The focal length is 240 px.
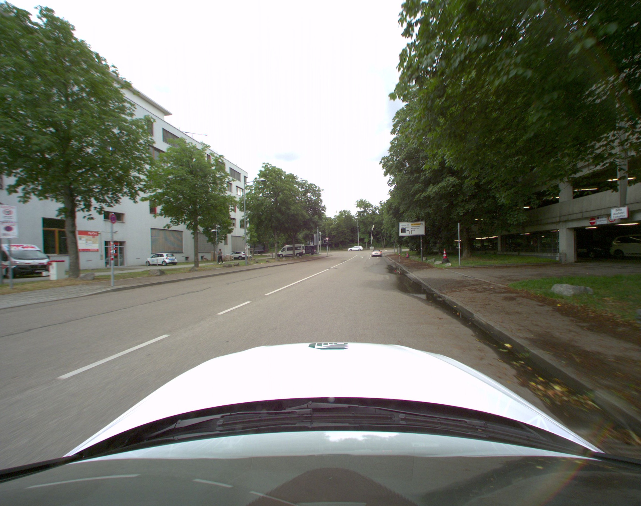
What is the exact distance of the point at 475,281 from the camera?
10194 millimetres

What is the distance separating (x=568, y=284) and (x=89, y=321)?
11.7 metres

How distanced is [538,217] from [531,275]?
31.8 feet

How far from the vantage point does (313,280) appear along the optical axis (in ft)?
41.5

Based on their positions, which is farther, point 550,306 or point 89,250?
point 89,250

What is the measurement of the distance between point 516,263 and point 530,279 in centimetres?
831

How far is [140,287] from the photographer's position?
10167 mm

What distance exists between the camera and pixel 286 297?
25.9 feet

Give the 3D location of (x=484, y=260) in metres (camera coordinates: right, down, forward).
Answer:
(12.00, 0.66, 18.09)

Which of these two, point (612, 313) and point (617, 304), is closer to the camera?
point (612, 313)

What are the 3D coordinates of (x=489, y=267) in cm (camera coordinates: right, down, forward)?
(1036, 99, 1508)

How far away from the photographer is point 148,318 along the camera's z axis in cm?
542

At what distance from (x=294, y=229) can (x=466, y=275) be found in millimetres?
30507

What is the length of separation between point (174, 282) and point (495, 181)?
14.3 metres

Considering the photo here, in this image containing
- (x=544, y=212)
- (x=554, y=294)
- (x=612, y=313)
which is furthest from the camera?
(x=544, y=212)

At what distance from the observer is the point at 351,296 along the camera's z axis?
8196mm

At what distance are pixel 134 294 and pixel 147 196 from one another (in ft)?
42.2

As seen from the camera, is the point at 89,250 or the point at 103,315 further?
the point at 89,250

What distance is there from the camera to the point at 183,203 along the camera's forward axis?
1675cm

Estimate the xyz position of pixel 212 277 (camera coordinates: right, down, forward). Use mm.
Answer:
(-6795, 1513, 14481)

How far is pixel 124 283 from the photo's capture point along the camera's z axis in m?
10.5

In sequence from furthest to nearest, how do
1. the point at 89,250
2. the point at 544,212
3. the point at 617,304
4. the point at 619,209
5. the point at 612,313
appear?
the point at 89,250
the point at 544,212
the point at 619,209
the point at 617,304
the point at 612,313

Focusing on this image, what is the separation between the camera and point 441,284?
1011cm
